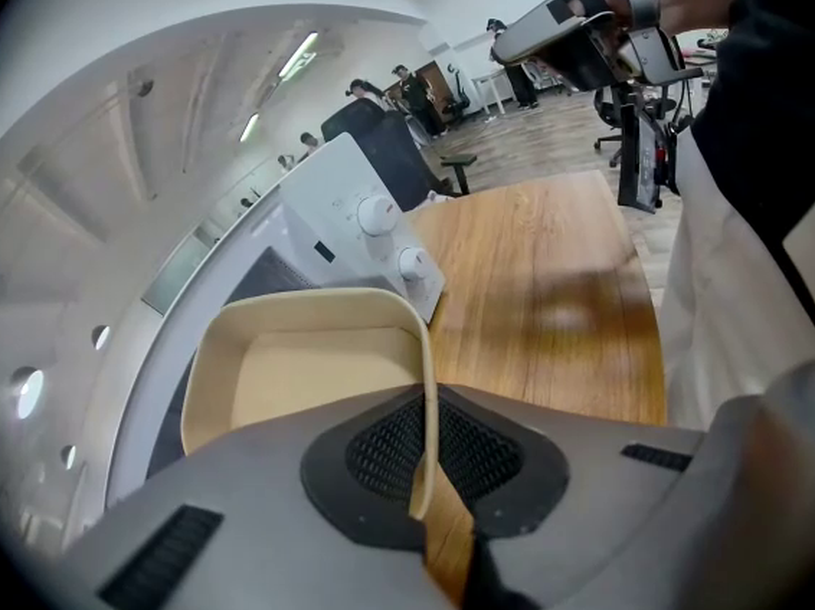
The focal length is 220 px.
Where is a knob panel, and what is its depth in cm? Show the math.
Position in the image: (369, 223)
Endpoints: (371, 195), (385, 231)
Span in pixels = √((385 − 371)² + (231 − 195)²) = 39 px
Actual span ≈ 3.8 cm
Depth = focal length × actual span / span in pixels = 220 × 3.8 / 39 = 21.4 cm
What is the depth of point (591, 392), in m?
0.17
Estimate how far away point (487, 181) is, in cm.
203.9
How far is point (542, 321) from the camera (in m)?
0.24
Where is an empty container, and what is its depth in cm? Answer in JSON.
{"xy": [305, 376], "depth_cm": 12.8}
